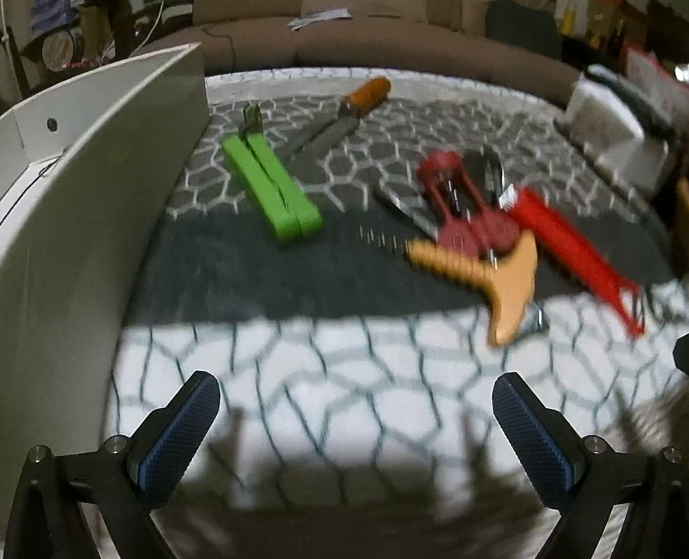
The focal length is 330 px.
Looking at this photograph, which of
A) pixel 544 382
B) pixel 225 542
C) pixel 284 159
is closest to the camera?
pixel 225 542

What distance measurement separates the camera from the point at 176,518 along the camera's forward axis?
104 millimetres

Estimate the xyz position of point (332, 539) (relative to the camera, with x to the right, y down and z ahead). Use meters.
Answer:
(-0.006, 0.111, 0.107)

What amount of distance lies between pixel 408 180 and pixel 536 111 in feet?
1.252

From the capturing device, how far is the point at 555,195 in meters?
0.271

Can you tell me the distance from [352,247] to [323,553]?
0.578 ft

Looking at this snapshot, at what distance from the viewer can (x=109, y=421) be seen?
0.419ft

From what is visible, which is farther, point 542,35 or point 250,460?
point 542,35

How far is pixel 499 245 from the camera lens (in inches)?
7.73

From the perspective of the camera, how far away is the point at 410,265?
20.4cm

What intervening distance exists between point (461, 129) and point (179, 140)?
307 millimetres

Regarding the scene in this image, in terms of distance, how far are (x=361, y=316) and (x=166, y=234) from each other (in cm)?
15.2

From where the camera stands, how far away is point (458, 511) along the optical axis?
4.50 inches

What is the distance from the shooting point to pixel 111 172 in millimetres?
144

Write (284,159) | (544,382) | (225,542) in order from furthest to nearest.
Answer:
(284,159), (544,382), (225,542)

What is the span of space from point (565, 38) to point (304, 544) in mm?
1975

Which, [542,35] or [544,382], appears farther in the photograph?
[542,35]

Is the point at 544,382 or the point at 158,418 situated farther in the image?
the point at 544,382

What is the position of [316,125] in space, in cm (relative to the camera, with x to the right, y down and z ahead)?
(-3.0, -16.4, 31.9)

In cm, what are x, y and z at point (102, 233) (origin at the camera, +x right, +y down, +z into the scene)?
(-13.1, -2.5, 14.0)

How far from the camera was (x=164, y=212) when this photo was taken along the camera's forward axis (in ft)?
0.747

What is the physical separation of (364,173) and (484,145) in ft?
0.533

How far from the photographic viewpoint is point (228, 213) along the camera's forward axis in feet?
0.746
